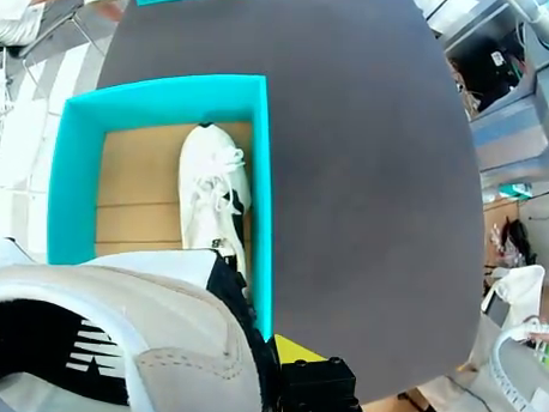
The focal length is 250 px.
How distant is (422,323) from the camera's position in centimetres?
46.4

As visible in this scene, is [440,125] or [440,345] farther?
[440,125]

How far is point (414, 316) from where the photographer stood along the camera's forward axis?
461 millimetres

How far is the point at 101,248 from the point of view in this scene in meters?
0.362

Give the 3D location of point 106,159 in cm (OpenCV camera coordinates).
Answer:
(-30.2, -9.5, 38.4)

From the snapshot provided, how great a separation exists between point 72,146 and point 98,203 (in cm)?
12.2

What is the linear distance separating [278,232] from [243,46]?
0.405 meters

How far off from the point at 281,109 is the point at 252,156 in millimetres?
119

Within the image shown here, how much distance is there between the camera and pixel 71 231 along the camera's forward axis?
0.953ft

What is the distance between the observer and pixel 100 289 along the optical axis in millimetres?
58

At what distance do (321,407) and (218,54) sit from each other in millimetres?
569

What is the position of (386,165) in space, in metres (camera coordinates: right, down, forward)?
(0.233, -0.088, 0.489)

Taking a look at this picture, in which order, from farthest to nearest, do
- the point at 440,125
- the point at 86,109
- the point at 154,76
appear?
1. the point at 440,125
2. the point at 154,76
3. the point at 86,109

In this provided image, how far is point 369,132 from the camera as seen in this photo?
49.2 cm

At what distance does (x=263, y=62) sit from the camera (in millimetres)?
472

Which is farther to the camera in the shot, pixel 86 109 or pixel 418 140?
pixel 418 140

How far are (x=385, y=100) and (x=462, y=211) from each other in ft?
1.097

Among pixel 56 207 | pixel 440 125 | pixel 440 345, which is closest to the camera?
pixel 56 207

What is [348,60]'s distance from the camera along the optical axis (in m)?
0.513

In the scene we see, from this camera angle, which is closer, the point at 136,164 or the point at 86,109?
the point at 86,109

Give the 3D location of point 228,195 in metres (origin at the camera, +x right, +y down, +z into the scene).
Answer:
(-0.062, -0.014, 0.342)

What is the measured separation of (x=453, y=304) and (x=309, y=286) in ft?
1.353

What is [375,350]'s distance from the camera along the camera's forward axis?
1.428 feet
